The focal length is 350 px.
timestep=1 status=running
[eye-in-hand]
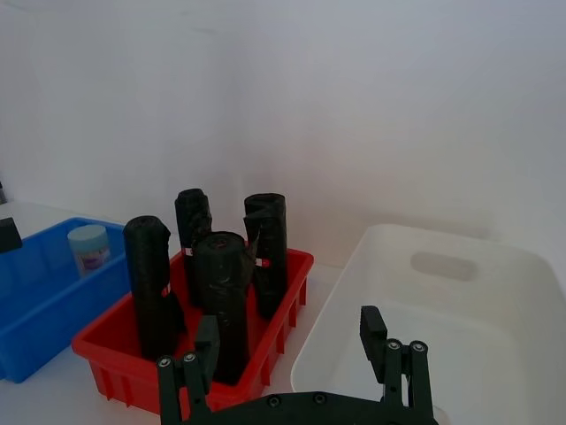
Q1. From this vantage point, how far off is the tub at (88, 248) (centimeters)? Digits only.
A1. 48.2

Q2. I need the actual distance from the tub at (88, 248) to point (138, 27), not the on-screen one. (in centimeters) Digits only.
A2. 35.0

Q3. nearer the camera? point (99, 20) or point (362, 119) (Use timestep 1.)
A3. point (362, 119)

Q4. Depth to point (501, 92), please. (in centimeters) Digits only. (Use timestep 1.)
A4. 40.5

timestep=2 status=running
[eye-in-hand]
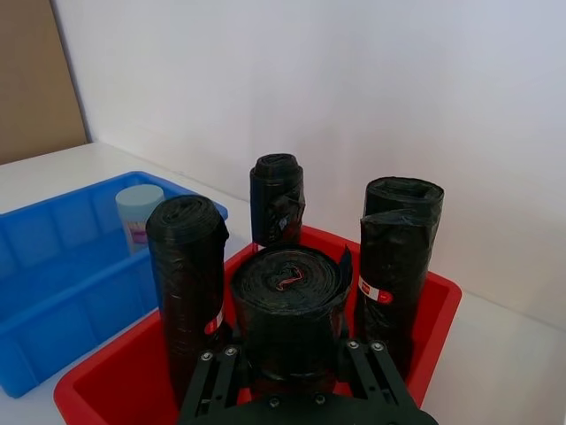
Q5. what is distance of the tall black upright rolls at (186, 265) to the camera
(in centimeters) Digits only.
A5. 18.1

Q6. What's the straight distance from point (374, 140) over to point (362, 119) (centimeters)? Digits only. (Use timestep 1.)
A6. 3.3

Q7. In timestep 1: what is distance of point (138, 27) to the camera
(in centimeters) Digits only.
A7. 54.3

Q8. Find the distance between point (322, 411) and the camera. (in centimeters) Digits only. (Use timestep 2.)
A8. 10.6

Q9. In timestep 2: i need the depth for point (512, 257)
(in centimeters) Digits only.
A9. 33.7

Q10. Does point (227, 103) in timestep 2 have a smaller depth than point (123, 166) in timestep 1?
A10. Yep

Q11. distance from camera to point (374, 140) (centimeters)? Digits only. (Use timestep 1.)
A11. 47.9

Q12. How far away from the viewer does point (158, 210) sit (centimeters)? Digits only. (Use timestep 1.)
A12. 67.0

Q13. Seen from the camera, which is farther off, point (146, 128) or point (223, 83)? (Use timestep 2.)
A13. point (146, 128)

